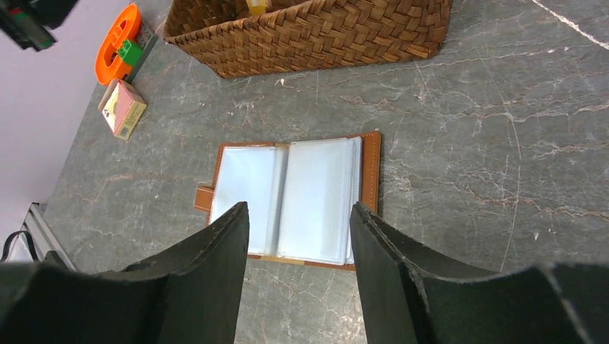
What's the camera's distance to the spot at <178, 39>? Round it.
Answer:
30 cm.
Estimate the camera's range to the small pink box at <122, 107>. Round it.
Answer:
47 cm.
Quick one: depth of the spot at <378, 104>? Round it.
Answer:
24 cm.
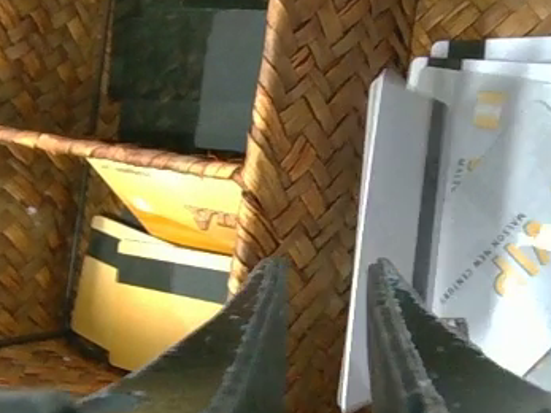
What's the camera's distance to the spot at <345, 126>? Round it.
Answer:
20 cm.
Estimate the camera's range to the basket at <307, 51>. Round it.
Answer:
18 cm.
Quick one: depth of the spot at <300, 267>? Round it.
Answer:
19 cm.
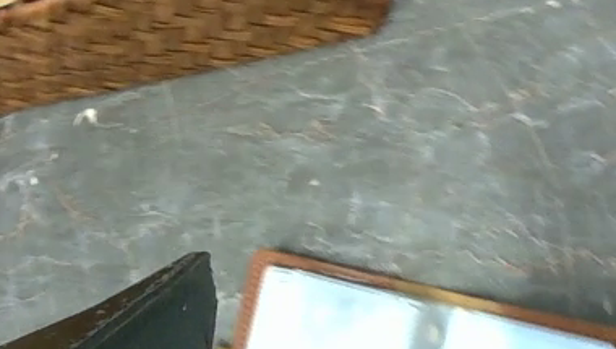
What's the camera's distance to the basket at <114, 23>? Round it.
Answer:
26 cm.
Estimate the camera's range to the spot at <475, 166>. Round it.
Answer:
25 cm.
Quick one: depth of the spot at <91, 51>? Round it.
Answer:
28 cm.
